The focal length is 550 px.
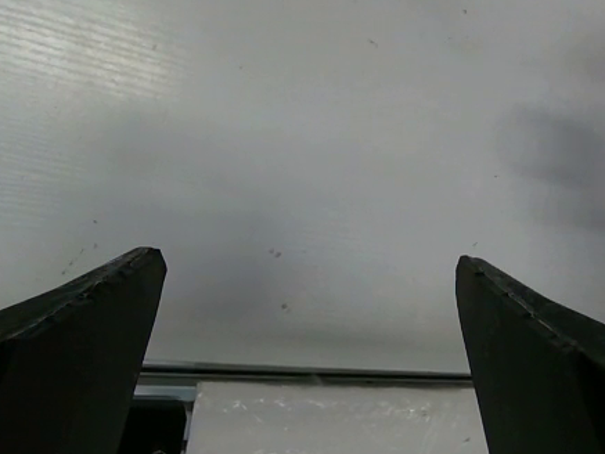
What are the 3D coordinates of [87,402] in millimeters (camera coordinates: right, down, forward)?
(-42, 34, 110)

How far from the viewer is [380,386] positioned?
428mm

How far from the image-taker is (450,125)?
40.2 centimetres

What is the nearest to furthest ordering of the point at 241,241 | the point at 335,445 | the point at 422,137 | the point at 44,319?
the point at 44,319 < the point at 241,241 < the point at 422,137 < the point at 335,445

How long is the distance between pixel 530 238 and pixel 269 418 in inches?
10.04

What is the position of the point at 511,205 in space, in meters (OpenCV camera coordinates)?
(0.170, -0.017, 0.434)

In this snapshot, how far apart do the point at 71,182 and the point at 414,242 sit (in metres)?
0.243

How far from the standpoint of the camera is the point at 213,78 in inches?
13.56

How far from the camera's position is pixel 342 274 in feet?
1.317

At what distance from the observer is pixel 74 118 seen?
32.6 cm

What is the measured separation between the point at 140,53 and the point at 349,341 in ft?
0.819

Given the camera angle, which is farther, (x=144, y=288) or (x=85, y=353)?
(x=144, y=288)

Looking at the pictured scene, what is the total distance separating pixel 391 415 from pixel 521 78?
11.25 inches

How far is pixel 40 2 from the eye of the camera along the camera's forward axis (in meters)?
0.308

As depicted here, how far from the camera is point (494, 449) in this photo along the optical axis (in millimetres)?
114

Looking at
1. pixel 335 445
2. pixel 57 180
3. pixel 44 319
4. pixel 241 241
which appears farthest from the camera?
pixel 335 445

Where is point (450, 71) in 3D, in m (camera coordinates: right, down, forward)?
(0.110, -0.115, 0.392)

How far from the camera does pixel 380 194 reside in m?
0.397

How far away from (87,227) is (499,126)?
0.306 meters

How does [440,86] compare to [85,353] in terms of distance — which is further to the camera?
[440,86]

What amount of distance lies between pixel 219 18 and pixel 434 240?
22.4 cm

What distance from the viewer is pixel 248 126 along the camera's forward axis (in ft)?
1.173

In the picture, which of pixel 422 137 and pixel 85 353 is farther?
pixel 422 137
